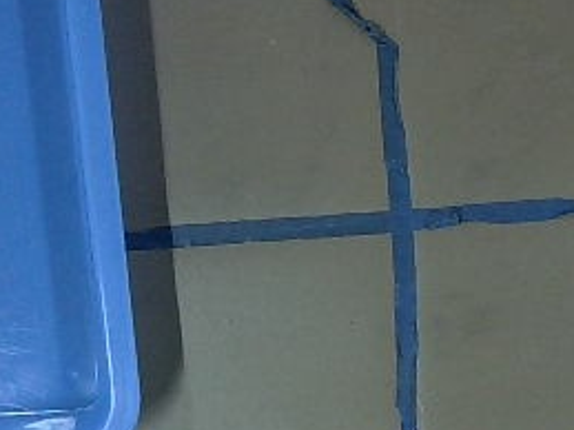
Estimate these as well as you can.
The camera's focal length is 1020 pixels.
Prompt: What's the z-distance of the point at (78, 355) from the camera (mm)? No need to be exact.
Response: 480 mm

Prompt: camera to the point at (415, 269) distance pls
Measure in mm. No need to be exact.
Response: 465 mm

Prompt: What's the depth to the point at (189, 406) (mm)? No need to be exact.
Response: 478 mm

